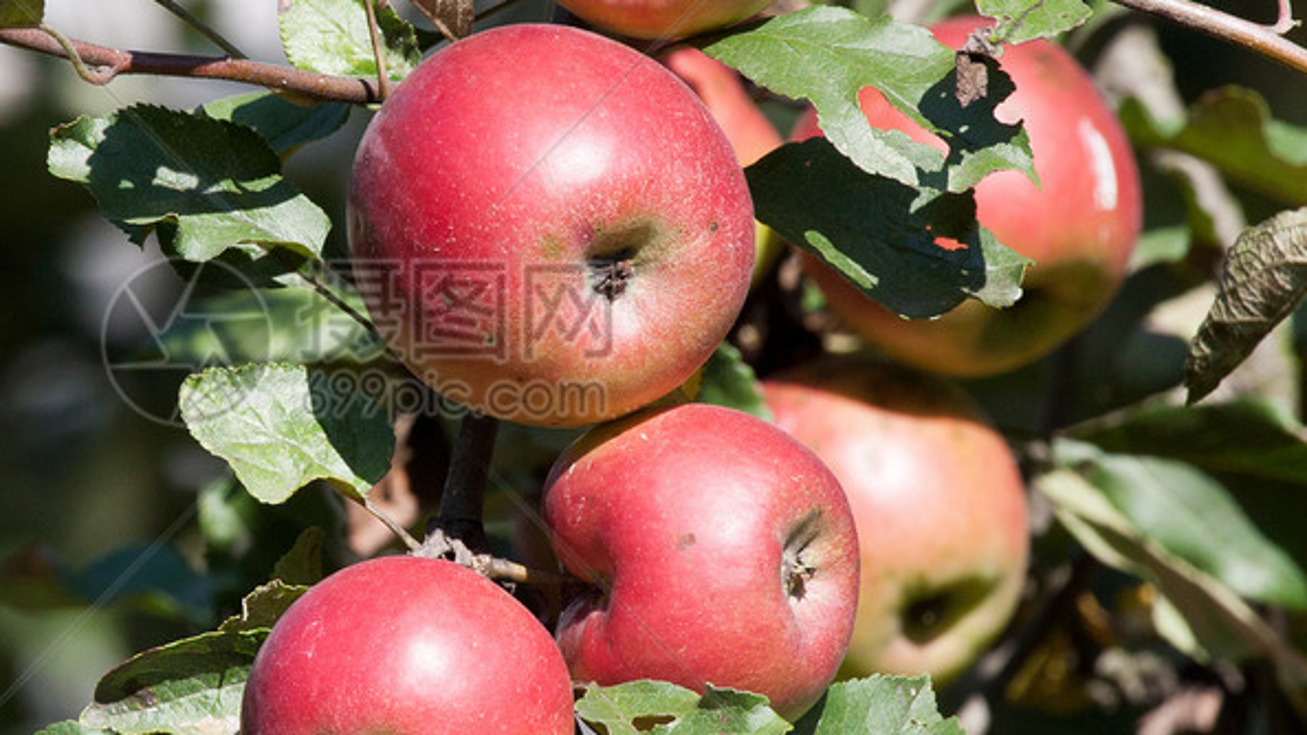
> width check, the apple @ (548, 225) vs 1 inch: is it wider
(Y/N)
Y
